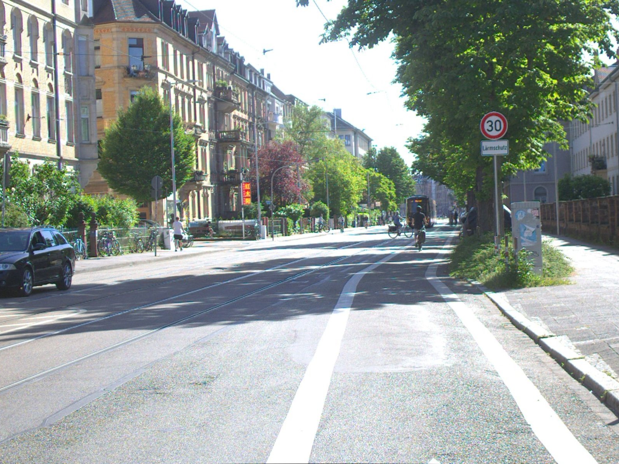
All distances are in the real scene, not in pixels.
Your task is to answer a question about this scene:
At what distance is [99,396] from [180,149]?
6720cm

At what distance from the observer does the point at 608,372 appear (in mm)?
12321

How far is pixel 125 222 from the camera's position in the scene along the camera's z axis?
58.4 m

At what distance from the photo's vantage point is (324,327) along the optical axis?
17.4 metres

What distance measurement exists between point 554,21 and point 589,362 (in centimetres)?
1875

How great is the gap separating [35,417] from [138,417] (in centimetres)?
82

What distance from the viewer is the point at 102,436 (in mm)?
9428

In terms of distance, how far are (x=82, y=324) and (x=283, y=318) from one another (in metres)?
3.01

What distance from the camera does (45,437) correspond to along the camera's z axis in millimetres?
9554

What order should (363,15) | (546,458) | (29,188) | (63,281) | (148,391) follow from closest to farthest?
(546,458) → (148,391) → (63,281) → (363,15) → (29,188)

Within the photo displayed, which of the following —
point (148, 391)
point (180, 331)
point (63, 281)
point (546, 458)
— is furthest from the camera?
point (63, 281)

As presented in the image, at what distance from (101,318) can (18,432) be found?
1104 cm

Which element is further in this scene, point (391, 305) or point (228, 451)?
point (391, 305)

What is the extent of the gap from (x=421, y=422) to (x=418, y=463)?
5.50 feet

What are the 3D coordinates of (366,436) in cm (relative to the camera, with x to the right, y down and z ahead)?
(40, 141, 920)

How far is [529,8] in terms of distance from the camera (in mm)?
28686

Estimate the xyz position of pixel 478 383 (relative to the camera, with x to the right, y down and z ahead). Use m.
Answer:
(1.52, 1.35, 11.93)

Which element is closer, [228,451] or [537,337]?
[228,451]

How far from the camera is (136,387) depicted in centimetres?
1190

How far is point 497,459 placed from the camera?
8355 millimetres

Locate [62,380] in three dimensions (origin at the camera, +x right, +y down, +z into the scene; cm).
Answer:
(-238, 142, 1276)

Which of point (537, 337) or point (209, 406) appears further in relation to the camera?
point (537, 337)

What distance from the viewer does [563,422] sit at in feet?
32.6
